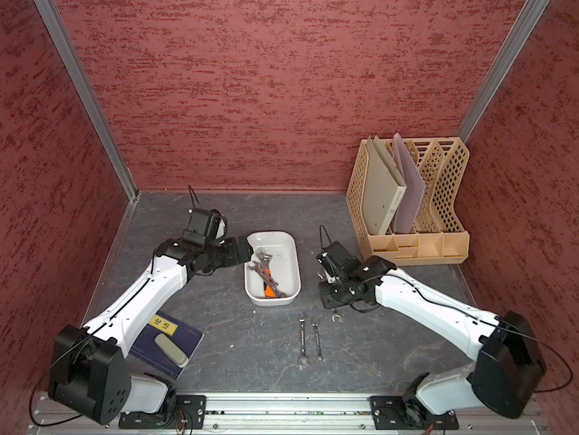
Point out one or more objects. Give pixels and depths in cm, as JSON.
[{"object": "long silver combination wrench", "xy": [302, 361], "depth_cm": 83.1}, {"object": "purple file folder", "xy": [406, 216], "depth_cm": 100.8}, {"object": "beige plastic file organizer", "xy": [438, 234], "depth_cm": 100.8}, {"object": "beige file folder", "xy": [384, 193], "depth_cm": 86.5}]
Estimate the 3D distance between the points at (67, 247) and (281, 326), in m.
0.64
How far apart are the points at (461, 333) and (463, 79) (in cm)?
80.0
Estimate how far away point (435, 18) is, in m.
0.79
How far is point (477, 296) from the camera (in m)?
1.00
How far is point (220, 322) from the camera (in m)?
0.90
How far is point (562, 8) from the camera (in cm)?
71.5
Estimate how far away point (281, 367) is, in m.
0.82
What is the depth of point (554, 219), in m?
0.73
